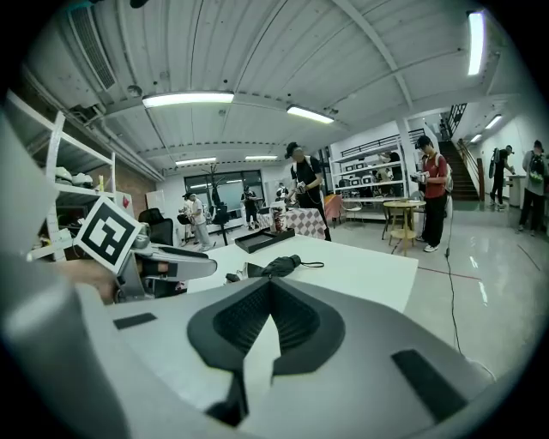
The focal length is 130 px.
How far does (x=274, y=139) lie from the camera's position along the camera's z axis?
3780 mm

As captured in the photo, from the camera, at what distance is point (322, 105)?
2186mm

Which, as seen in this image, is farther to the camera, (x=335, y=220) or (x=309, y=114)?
(x=335, y=220)

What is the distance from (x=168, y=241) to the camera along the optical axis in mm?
1292

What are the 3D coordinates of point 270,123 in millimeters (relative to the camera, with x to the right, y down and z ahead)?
(-75, -2314, 2804)

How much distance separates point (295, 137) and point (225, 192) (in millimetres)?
3374

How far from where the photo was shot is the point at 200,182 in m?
4.633

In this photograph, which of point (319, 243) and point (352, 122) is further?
point (352, 122)

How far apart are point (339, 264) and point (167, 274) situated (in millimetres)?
436

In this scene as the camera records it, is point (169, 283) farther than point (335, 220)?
No

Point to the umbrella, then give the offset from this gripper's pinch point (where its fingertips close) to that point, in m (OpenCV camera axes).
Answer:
(280, 266), offset (0.025, 0.092, 0.253)

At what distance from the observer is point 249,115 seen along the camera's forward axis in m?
2.356

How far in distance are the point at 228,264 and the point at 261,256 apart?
0.473 feet

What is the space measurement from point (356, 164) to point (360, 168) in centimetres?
20.0

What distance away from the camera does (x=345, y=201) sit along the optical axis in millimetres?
3351

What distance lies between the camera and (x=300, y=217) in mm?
1501

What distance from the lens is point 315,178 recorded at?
1604mm

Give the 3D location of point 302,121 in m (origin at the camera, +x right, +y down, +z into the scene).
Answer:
(0.737, -2.441, 2.849)
